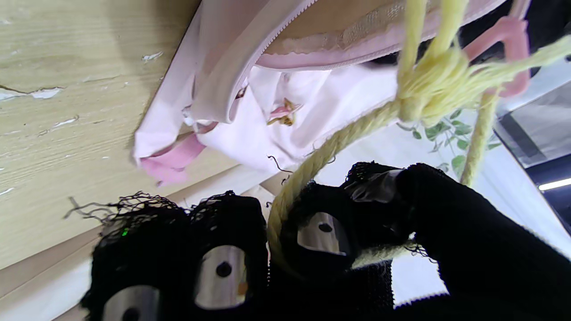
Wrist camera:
the point at (125, 98) vs the point at (36, 100) nearer camera - The point at (36, 100)
direct distance the point at (208, 252)–the point at (36, 100) - 172 millimeters
the point at (519, 120) distance to camera - 2452 millimeters
